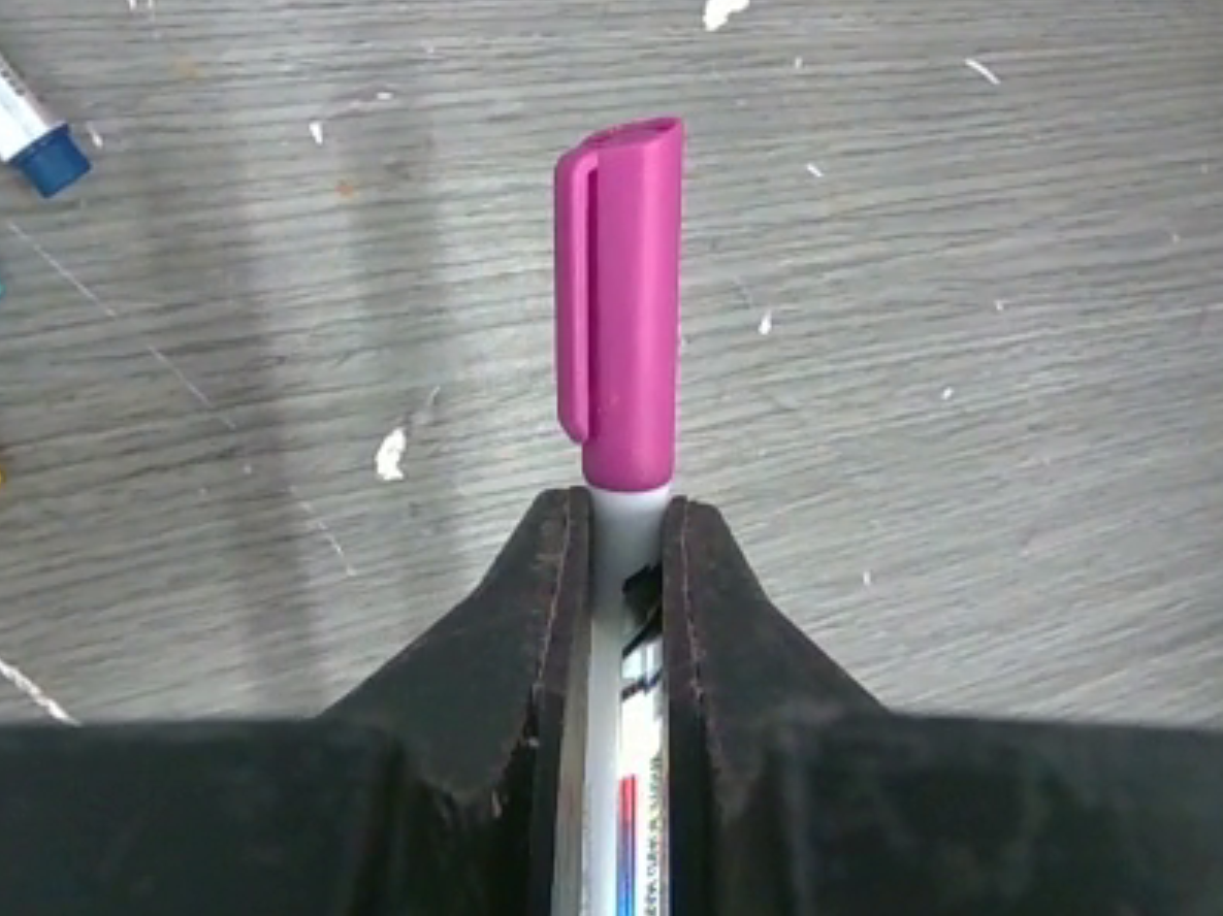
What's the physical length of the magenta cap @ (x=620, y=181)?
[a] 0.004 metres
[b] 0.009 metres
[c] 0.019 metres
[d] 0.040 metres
d
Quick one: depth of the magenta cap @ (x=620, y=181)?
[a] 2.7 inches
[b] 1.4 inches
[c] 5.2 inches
c
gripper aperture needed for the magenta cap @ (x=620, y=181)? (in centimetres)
1.4 centimetres
